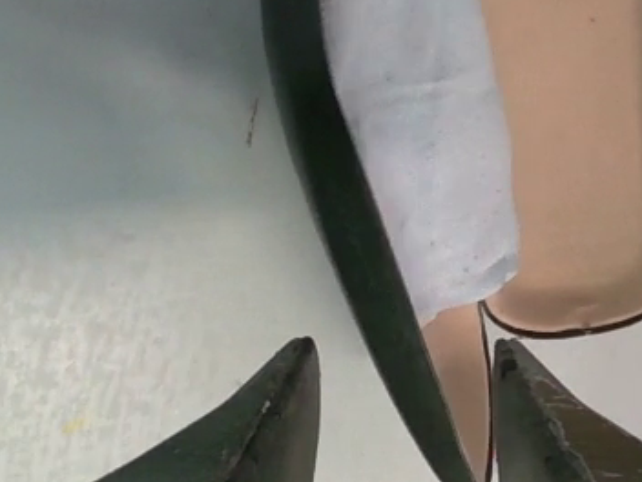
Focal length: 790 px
closest between the spot at pixel [144, 88] and the spot at pixel [238, 221]:
the spot at pixel [144, 88]
the spot at pixel [566, 86] depth (from camera):
0.190 meters
camera range to the spot at pixel [515, 73]:
0.187 meters
deeper object, the spot at pixel [267, 327] vs the spot at pixel [13, 176]:
the spot at pixel [267, 327]
depth to the spot at pixel [555, 139]:
0.199 meters
